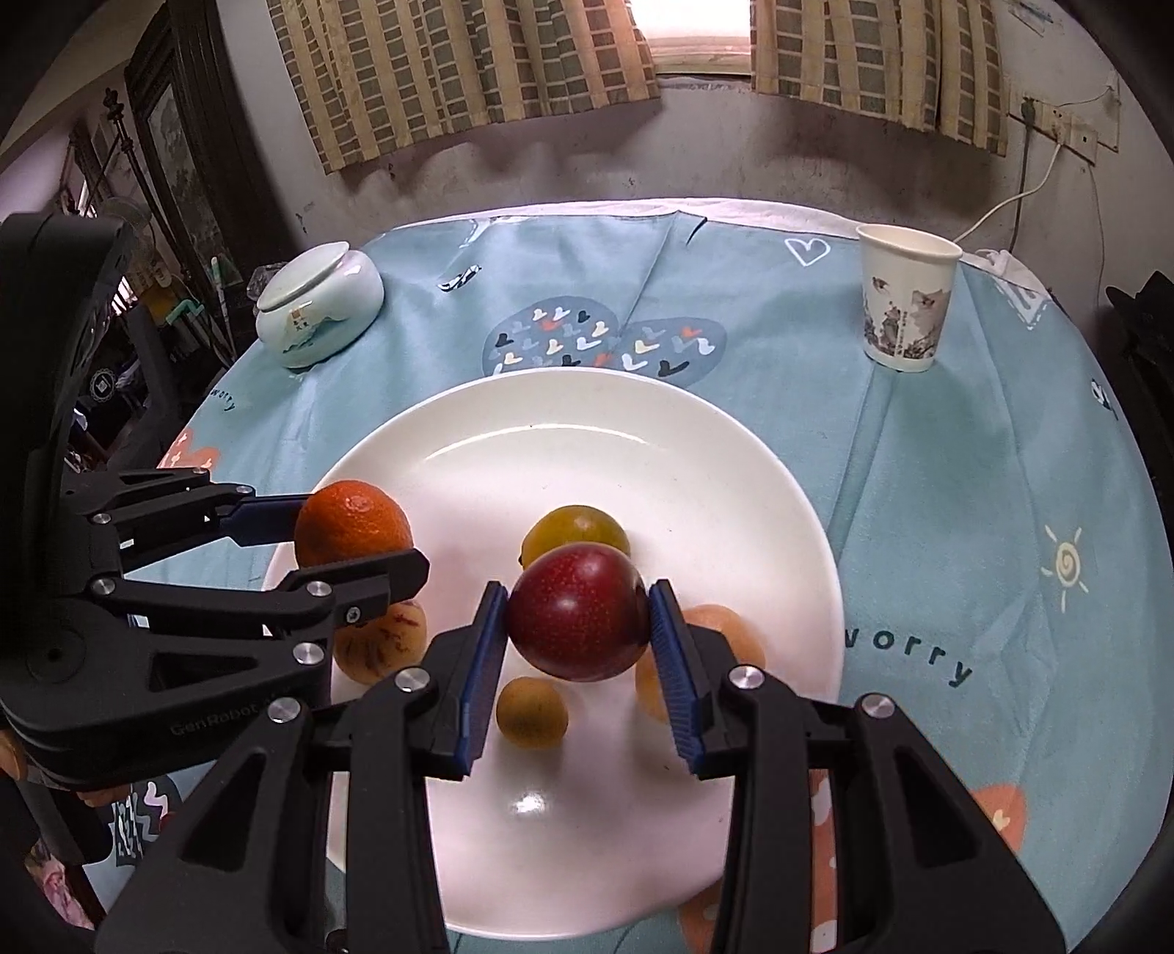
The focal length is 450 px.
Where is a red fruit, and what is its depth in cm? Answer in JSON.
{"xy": [577, 614], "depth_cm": 9.9}
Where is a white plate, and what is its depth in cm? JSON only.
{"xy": [596, 833], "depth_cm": 12.3}
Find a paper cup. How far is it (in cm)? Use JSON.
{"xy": [910, 266], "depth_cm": 17.8}
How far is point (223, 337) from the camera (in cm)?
127.3
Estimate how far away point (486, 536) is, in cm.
21.2
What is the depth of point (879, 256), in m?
0.191
